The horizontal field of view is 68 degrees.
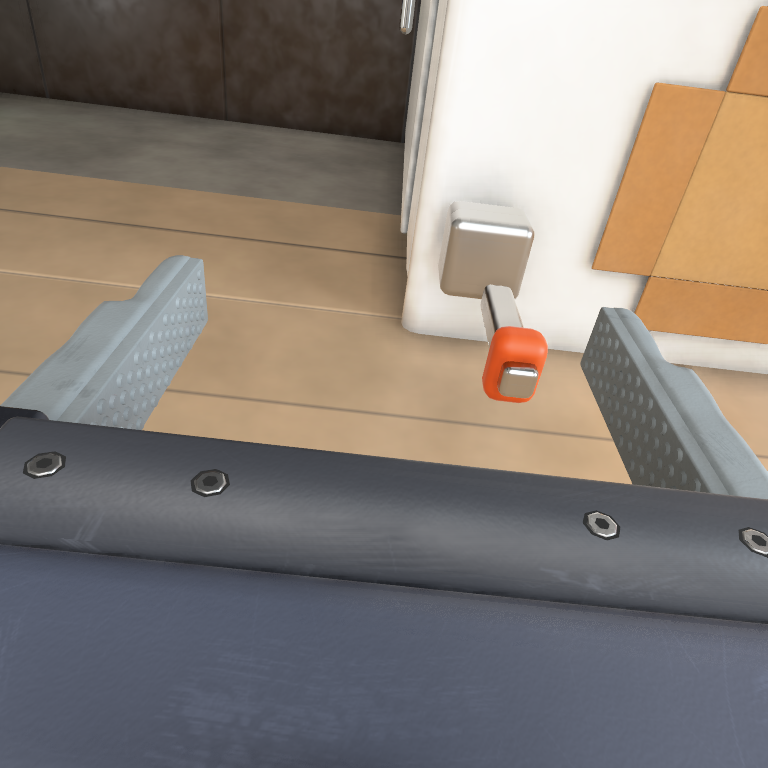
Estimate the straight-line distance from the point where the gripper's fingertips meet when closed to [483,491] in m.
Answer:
0.09

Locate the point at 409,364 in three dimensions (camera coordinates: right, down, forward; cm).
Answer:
(2.2, -1.7, 47.9)

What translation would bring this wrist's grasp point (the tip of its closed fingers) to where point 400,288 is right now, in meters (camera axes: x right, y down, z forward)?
(0.013, -0.081, 0.435)

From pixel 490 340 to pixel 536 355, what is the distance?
4.3 cm

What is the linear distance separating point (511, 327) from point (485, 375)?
1.12 inches

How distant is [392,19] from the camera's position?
3.396 feet

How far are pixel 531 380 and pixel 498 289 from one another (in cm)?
9.1

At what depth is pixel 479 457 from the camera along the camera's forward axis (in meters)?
0.39

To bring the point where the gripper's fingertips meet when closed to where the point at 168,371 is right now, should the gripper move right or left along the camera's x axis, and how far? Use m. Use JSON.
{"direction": "left", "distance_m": 0.057}

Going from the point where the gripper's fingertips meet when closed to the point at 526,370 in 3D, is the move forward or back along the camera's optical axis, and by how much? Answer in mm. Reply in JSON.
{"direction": "forward", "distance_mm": 114}

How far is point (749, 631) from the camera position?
2.45 inches

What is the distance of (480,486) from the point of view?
7.6 cm

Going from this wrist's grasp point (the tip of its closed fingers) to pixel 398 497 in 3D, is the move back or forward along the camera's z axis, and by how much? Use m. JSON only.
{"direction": "back", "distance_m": 0.090}

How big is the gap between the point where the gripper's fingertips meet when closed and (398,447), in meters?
0.24

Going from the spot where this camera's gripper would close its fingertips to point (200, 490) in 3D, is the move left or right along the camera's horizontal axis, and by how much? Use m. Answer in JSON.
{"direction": "left", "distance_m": 0.027}

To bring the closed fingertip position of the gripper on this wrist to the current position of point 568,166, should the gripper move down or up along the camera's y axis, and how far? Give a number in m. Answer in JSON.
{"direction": "up", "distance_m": 0.147}

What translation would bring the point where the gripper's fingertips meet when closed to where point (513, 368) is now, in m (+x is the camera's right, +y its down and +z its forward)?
(0.059, 0.013, 0.114)

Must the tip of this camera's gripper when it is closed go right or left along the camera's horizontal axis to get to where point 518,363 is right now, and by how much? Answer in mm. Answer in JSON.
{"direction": "right", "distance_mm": 62}

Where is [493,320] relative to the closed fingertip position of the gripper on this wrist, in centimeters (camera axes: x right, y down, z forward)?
(5.7, -1.6, 15.6)

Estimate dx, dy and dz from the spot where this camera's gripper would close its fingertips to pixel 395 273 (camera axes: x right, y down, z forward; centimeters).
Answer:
(0.8, -10.3, 46.5)
